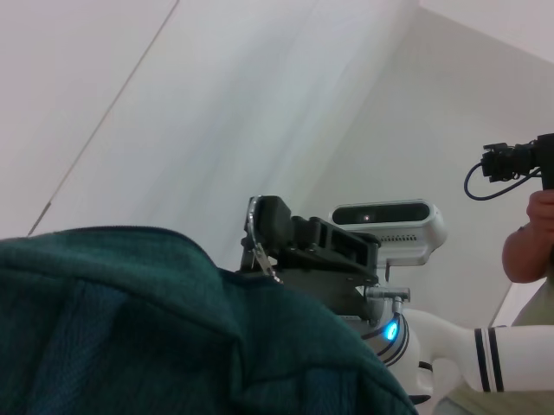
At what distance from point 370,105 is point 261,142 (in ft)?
2.100

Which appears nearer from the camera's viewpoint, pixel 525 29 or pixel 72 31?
pixel 72 31

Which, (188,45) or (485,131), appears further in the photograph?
(485,131)

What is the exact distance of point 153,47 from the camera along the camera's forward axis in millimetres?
619

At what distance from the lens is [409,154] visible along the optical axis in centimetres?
152.1

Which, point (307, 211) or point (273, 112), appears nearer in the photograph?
point (273, 112)

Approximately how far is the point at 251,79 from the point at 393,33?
74.3 cm

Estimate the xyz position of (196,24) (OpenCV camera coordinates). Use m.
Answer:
(-0.094, -0.233, 0.667)

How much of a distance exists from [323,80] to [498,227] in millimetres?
657

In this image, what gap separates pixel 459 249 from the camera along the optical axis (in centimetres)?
144.6

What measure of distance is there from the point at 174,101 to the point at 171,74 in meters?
0.043

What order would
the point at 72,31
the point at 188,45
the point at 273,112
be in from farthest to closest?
the point at 273,112
the point at 188,45
the point at 72,31

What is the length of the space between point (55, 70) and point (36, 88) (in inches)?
1.01

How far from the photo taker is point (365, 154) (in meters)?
1.542

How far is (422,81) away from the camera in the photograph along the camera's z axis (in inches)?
60.86

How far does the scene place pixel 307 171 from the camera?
1.406 meters

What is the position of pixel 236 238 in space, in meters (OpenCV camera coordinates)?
(-0.077, 0.064, 1.182)

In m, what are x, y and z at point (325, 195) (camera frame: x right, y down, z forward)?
(0.160, -0.040, 1.537)

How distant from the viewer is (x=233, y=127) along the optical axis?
35.34 inches

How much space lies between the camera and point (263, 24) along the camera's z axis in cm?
81.6

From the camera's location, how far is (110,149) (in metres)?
0.638

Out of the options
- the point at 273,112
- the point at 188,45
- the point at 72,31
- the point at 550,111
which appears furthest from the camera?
the point at 550,111

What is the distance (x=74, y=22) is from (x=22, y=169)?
0.507ft
